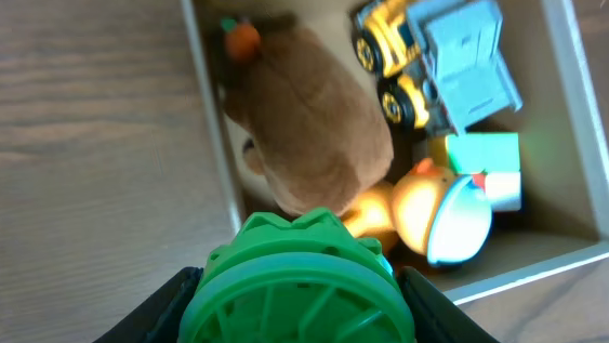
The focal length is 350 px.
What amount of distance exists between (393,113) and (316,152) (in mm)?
101

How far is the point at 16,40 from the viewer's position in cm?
22.7

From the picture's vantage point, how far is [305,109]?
0.17 metres

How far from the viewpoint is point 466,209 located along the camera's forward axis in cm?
18.1

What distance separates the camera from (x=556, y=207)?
0.21 metres

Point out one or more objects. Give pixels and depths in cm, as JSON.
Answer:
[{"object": "brown plush", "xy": [310, 130], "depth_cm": 16.7}, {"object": "grey-blue bed", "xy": [440, 58], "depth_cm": 19.4}, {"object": "pale blue dome", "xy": [462, 225], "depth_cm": 18.1}, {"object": "green block", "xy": [484, 152], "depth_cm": 22.1}, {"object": "round green toy", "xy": [294, 293], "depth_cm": 7.0}]

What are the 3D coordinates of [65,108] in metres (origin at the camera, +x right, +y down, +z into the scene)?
(-0.164, -0.043, 0.232)

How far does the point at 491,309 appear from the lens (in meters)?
0.28

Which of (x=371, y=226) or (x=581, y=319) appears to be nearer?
(x=371, y=226)

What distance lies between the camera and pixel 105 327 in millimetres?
236

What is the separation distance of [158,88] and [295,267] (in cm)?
21.6

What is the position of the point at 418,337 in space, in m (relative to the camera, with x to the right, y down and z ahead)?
(0.021, 0.031, 0.067)

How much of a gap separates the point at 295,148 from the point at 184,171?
0.11 m

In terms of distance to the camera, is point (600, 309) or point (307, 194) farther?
point (600, 309)

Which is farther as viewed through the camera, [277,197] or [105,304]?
[105,304]

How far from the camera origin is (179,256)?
0.24 metres

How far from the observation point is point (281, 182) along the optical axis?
0.18m

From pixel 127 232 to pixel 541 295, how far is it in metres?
0.32
